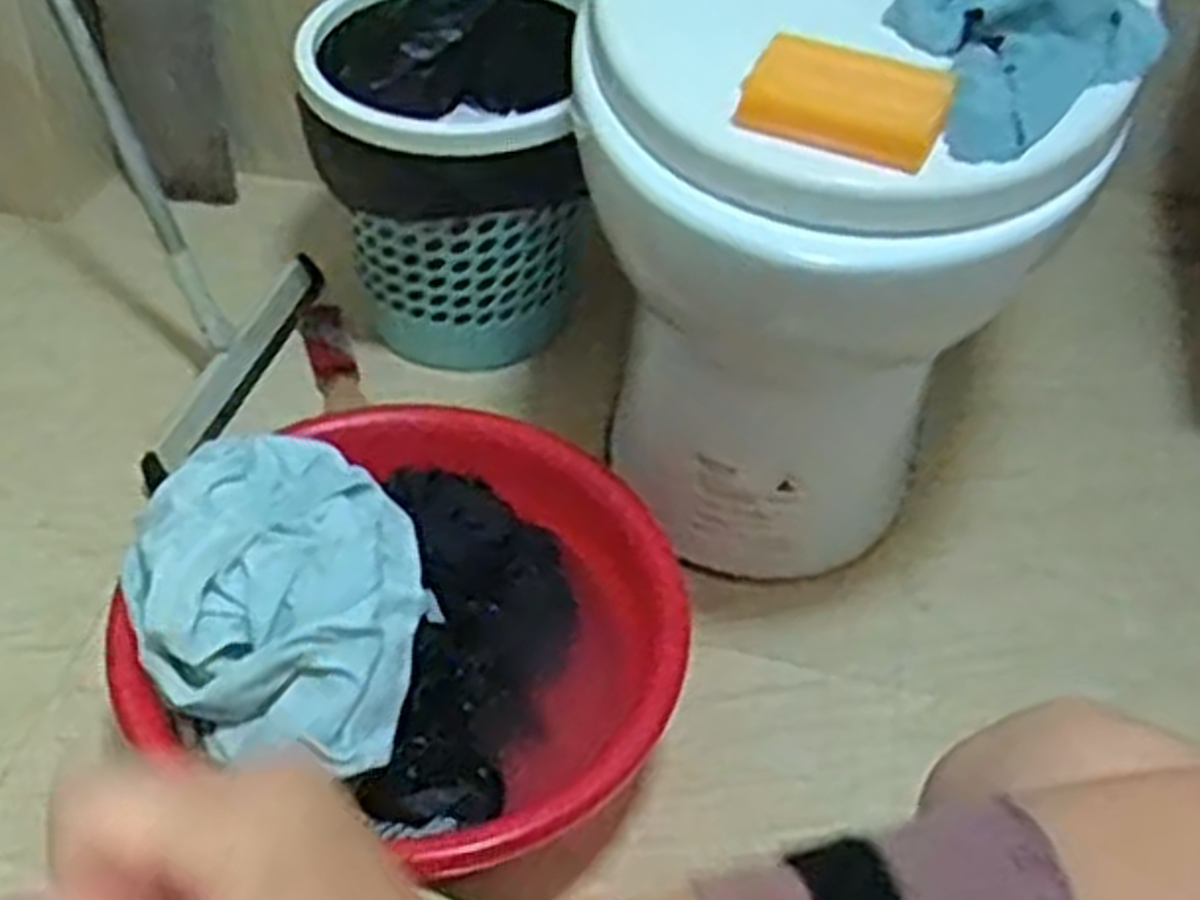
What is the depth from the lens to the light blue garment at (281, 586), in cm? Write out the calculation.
Opposite edges: (266, 435), (266, 758)
True span across the view ≈ 20.5 cm
Span in pixels = 758 - 435 = 323 px
Focal length ≈ 1340 px
Depth = focal length · true span / span in pixels = 1340 · 20.5 / 323 = 85.0 cm
